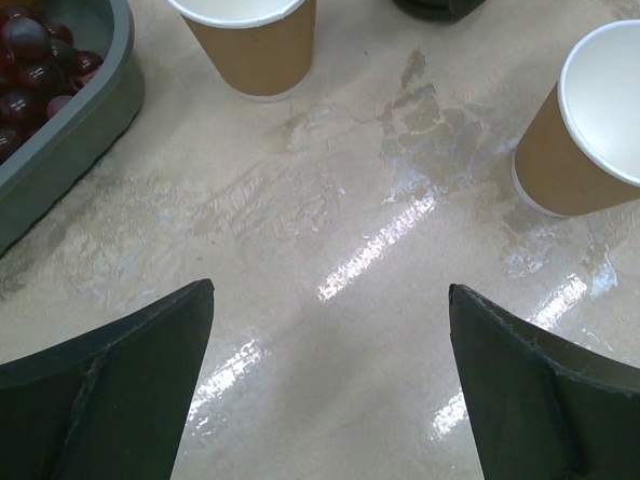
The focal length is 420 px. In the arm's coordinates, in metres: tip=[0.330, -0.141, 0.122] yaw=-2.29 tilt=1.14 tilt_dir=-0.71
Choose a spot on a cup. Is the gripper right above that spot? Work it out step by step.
Cup: pixel (606, 145)
Spot straight below the gripper: (341, 319)
Error right in the picture ≈ 0.122 m
Error up in the picture ≈ 0.068 m
Picture right, in the arm's axes = (cos(yaw), sin(yaw)) = (cos(-2.29), sin(-2.29)) = (-0.659, -0.752)
Picture up, in the arm's axes = (-sin(yaw), cos(yaw)) = (0.752, -0.659)
Move = error right · picture right + error up · picture up = 0.122 · (-0.659, -0.752) + 0.068 · (0.752, -0.659) = (-0.029, -0.137) m
Target = tip + move = (0.330, -0.141) + (-0.029, -0.137) = (0.301, -0.278) m
Length of the move = √((-0.029)² + (-0.137)²) = 0.140 m
Lined up (within 0.02 m)? 0.140 ≥ 0.02, so no
